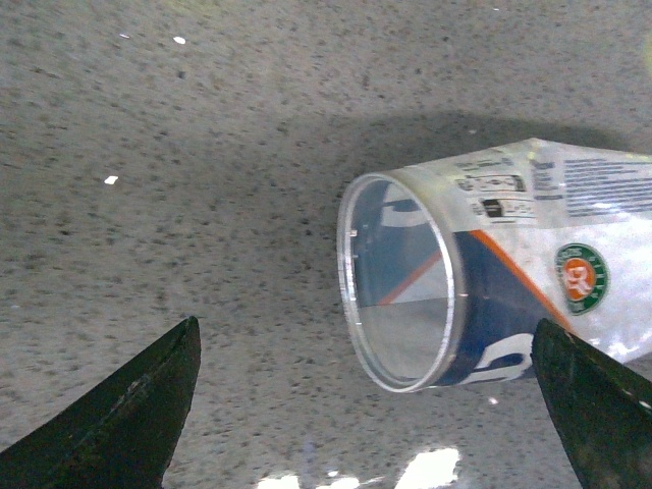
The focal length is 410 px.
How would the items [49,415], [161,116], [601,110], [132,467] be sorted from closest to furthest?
[132,467]
[49,415]
[161,116]
[601,110]

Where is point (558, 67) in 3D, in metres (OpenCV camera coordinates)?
(0.132, -0.103, 0.228)

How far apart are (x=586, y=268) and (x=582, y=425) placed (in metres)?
0.08

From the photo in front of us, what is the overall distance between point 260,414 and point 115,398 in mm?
97

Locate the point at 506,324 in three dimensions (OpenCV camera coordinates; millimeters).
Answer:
(57, 23, 126)

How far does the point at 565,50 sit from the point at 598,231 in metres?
0.14

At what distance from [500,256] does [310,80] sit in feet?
0.36

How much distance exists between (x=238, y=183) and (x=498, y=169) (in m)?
0.10

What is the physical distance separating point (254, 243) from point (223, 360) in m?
0.05

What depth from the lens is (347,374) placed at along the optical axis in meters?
0.17

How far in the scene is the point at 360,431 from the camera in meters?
0.17

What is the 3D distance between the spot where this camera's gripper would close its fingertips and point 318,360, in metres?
0.07

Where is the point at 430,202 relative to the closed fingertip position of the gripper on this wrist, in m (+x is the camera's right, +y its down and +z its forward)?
(0.024, -0.037, 0.026)

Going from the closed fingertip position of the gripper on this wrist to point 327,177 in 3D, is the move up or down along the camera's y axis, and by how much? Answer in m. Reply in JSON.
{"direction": "up", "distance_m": 0.053}

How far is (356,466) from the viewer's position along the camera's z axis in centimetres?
17.0

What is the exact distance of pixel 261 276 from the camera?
16.3 cm

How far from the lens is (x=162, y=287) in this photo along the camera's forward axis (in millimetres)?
151

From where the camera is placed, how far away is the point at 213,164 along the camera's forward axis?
0.528 ft

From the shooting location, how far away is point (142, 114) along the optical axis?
154mm

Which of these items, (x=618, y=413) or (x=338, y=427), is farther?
(x=338, y=427)

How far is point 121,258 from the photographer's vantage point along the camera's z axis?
0.15 meters

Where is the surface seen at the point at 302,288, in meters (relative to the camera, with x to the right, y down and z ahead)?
(-0.010, 0.016, 0.168)

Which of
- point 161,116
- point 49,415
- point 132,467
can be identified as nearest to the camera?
point 132,467

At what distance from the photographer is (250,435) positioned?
157 millimetres

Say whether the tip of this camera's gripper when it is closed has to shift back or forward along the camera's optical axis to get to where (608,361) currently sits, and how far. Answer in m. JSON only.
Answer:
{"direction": "back", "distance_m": 0.020}

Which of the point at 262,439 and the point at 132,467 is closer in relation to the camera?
the point at 132,467

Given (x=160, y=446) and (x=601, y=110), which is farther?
(x=601, y=110)
